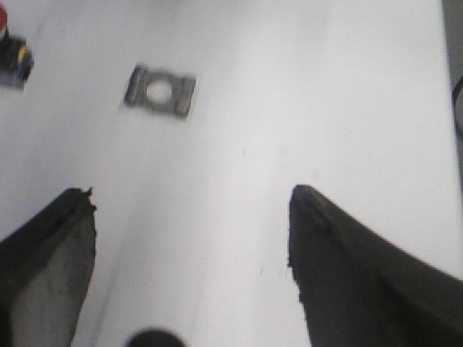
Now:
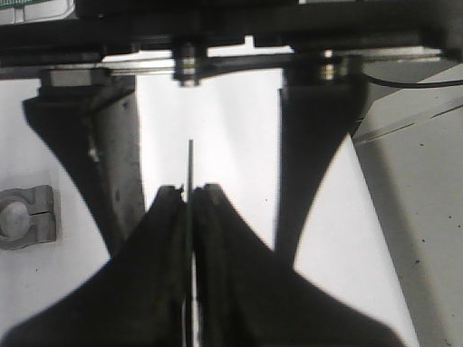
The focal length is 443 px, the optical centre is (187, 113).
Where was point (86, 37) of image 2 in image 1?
moved
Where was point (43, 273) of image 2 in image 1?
[168, 137]
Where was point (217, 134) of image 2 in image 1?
[337, 94]
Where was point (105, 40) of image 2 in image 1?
moved
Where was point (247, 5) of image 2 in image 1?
moved
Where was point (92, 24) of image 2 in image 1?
moved
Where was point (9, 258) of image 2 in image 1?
[146, 118]
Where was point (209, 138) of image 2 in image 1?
[330, 95]
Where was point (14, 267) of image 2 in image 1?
[147, 125]
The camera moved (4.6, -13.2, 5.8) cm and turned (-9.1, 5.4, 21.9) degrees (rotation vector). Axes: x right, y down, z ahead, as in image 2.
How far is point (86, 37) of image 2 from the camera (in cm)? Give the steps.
Same point in image 1: it moved, so can't triangulate
Depth ≈ 13.2 cm
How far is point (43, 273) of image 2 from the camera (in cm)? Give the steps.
Same point in image 1: (168, 137)
Lens distortion: small
Without the rotation = (168, 137) rotated by (9.1, -5.4, -21.9) degrees = (124, 81)
Disparity in y = 81 - 273 = -192 px
Pixels from centre = 81 - 113 = -32 px
Depth = (focal length · move down - pixels from centre · move ahead) / disparity = (443 · (-13.2) - (-32) · 5.8) / (-192) = (-5847.6 - (-185.6)) / (-192) = -5662 / (-192) = 29.5 cm
